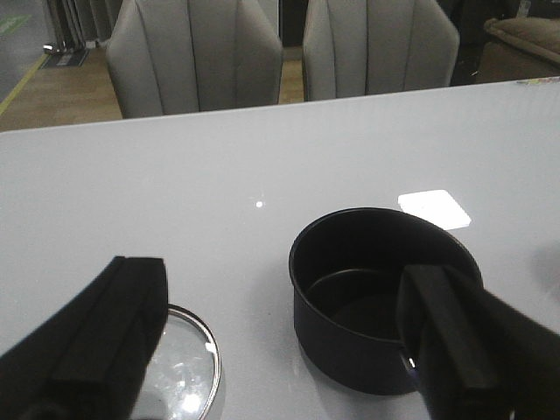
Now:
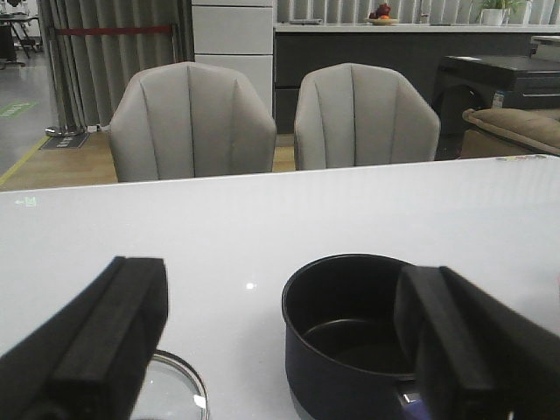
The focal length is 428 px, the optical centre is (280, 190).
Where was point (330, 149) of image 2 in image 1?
[340, 70]
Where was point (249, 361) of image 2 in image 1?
[258, 313]
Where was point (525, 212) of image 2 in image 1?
[544, 145]
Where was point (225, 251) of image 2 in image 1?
[232, 195]
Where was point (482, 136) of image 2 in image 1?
[504, 50]
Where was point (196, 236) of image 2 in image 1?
[202, 179]
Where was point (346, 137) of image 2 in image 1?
[357, 57]
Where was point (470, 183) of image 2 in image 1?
[488, 112]
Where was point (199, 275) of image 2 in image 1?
[207, 222]
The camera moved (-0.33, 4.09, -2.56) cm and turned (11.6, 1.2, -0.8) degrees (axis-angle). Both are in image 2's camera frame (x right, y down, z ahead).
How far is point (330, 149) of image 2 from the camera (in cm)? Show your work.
Same point in image 1: (340, 70)
Lens distortion: small
Corrected for the turn = (340, 70) rotated by (-11.6, -1.2, 0.8) degrees = (330, 161)
Parallax in y = 161 - 149 = 12 px
Pixels from centre = 161 - 190 = -29 px
Depth = (focal length · move down - pixels from centre · move ahead) / parallax = (428 · 4.09 - (-29) · (-2.56)) / 12 = (1750.52 - 74.24) / 12 = 1676.28 / 12 = 139.7 cm
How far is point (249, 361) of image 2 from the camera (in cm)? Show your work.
Same point in image 1: (258, 313)
Lens distortion: small
Corrected for the turn = (258, 313) rotated by (-11.6, -1.2, 0.8) degrees = (244, 414)
Parallax in y = 414 - 361 = 53 px
Pixels from centre = 414 - 190 = 224 px
Depth = (focal length · move down - pixels from centre · move ahead) / parallax = (428 · 4.09 - 224 · (-2.56)) / 53 = (1750.52 - (-573.44)) / 53 = 2323.96 / 53 = 43.8 cm
